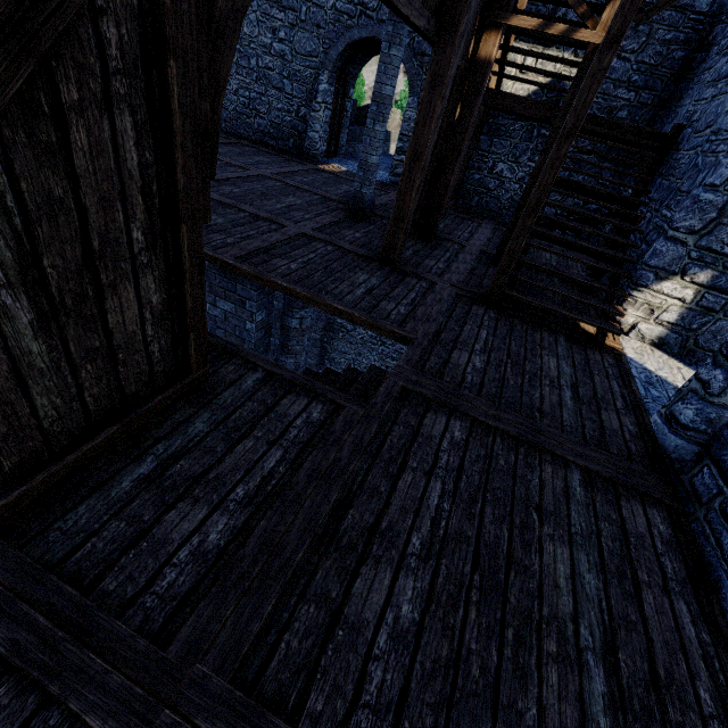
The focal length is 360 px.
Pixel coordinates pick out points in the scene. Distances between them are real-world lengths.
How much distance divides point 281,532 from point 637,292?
21.2 ft

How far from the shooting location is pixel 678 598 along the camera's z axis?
8.44 ft

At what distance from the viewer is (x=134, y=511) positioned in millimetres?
2227

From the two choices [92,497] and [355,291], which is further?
[355,291]

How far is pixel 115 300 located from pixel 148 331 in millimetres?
345

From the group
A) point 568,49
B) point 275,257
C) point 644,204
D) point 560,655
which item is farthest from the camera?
point 568,49

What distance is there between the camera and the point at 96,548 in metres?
2.02

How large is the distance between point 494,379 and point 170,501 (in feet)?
11.4

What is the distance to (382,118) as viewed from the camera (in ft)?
24.3

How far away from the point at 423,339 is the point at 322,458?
2.34 m

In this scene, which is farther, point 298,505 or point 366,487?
point 366,487

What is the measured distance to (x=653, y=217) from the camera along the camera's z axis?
6.98 meters

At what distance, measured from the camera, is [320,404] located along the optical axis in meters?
3.32

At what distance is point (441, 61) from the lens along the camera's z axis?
4742 millimetres

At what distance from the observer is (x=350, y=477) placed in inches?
109

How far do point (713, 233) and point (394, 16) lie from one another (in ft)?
21.0

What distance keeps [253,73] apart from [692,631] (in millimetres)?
16885

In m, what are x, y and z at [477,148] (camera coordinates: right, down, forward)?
(3.50, -6.66, 11.24)

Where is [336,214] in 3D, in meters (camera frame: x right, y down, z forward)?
(-0.63, -3.37, 8.20)

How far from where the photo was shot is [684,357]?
6035 millimetres

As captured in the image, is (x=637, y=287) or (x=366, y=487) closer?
(x=366, y=487)

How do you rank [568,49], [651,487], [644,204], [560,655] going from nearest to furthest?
[560,655] → [651,487] → [644,204] → [568,49]

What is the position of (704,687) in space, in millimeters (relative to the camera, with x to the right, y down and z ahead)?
(2014, 1914, 2152)
